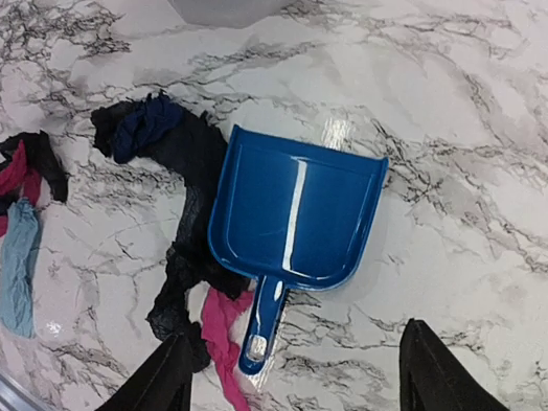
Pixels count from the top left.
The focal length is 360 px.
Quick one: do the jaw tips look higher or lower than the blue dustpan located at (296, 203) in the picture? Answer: Lower.
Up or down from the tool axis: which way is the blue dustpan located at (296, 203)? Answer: Down.
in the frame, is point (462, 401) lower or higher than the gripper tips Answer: Lower.
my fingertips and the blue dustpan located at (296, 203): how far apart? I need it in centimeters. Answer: 19.2 cm.
